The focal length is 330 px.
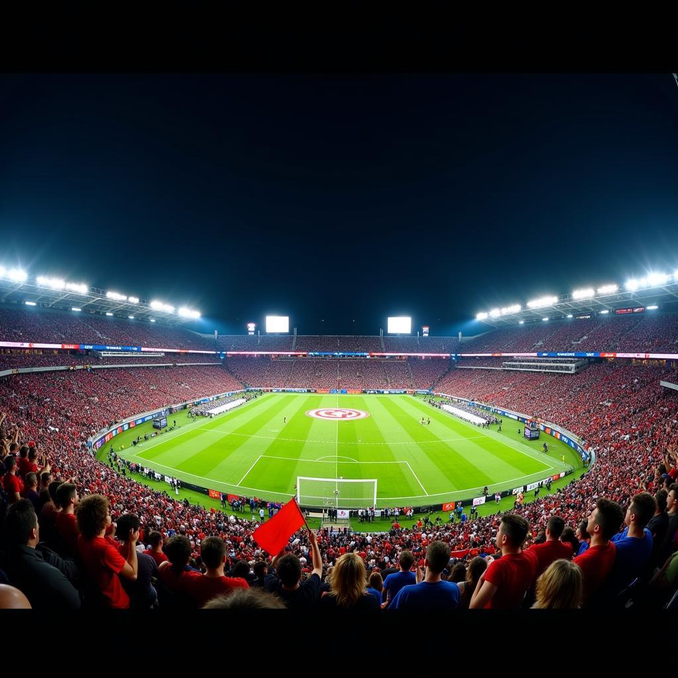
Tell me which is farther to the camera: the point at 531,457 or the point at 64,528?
the point at 531,457

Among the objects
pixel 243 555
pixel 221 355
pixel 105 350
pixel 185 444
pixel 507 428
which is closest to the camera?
pixel 243 555

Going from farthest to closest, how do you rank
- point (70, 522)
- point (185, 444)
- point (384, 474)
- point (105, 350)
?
point (105, 350) → point (185, 444) → point (384, 474) → point (70, 522)

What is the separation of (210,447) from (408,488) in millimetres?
18080

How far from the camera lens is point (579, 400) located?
1447 inches

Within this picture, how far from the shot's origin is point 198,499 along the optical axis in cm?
2095

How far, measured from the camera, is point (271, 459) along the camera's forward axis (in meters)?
27.2

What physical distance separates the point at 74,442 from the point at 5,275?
78.2 feet

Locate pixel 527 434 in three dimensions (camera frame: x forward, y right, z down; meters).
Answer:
(32.88, 18.88, 9.59)

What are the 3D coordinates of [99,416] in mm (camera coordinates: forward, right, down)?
(32594, -23782, 7664)

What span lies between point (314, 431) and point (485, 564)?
3206 centimetres

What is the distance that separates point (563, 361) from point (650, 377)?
14.9m

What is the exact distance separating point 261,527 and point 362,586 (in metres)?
2.78

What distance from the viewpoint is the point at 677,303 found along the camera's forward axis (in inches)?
1581

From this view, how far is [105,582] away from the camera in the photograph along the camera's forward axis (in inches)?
138

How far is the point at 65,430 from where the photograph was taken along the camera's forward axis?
2591cm

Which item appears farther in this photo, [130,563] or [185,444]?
[185,444]

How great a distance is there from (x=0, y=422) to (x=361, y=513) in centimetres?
1973

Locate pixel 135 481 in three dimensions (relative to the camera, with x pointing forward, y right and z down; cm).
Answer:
(2177, -1351, 942)

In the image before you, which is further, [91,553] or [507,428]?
[507,428]

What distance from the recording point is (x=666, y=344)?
3516 centimetres

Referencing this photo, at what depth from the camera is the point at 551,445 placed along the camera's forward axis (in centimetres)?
3141

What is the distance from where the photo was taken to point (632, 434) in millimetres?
25188
